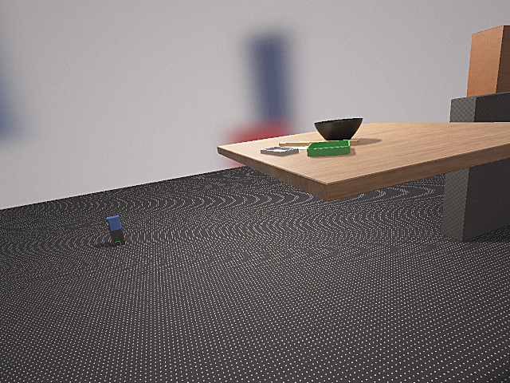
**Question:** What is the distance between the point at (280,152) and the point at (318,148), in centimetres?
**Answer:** 10.6 centimetres

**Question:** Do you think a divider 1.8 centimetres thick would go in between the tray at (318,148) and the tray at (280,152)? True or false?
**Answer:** true

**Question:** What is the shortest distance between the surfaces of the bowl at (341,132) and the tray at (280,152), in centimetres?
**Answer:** 14.1 centimetres

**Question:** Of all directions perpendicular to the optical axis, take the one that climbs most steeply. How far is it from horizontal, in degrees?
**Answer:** 74 deg

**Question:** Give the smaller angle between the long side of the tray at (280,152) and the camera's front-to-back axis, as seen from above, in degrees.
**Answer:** 27 deg

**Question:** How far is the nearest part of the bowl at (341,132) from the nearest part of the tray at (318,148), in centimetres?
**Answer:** 8.2 centimetres

